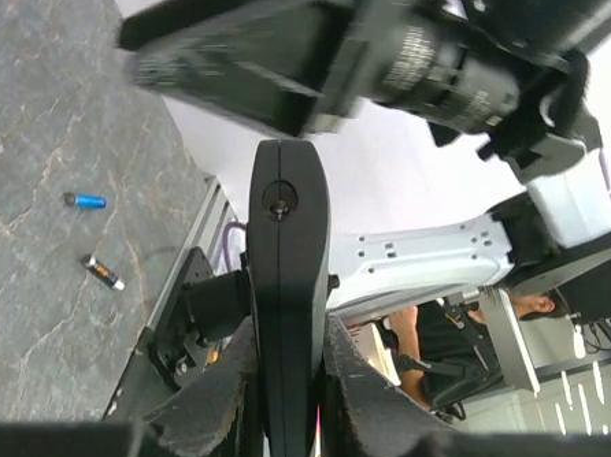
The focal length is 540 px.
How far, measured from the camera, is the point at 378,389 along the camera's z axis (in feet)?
0.306

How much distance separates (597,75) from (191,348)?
0.642 meters

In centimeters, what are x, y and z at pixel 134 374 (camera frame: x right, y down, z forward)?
(-13.5, 11.5, 41.7)

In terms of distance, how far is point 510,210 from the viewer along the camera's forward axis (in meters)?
0.554

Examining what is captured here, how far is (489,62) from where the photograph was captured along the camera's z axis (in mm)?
290

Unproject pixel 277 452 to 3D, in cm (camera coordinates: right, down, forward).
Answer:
(-0.6, 4.7, 11.0)

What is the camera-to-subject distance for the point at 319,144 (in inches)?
31.18

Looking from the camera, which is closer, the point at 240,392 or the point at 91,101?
the point at 240,392

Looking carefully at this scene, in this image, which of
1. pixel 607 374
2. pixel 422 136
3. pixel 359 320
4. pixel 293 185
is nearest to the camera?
pixel 293 185

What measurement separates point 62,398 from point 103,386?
4.6 centimetres

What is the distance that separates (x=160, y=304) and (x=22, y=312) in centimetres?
18.3

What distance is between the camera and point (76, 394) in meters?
0.344

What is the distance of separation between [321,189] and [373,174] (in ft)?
2.422

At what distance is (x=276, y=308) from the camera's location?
8.6 centimetres

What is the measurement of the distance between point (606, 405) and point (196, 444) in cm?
444.3

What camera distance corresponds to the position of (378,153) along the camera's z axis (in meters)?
0.803

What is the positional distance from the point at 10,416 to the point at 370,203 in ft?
2.069

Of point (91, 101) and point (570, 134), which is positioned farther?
point (91, 101)

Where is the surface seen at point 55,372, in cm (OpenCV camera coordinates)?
(-15.9, 9.2, 33.3)

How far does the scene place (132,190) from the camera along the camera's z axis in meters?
0.527

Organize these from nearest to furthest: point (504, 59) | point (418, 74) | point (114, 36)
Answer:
point (418, 74)
point (504, 59)
point (114, 36)

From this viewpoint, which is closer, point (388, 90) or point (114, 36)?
point (388, 90)

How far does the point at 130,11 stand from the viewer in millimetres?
687
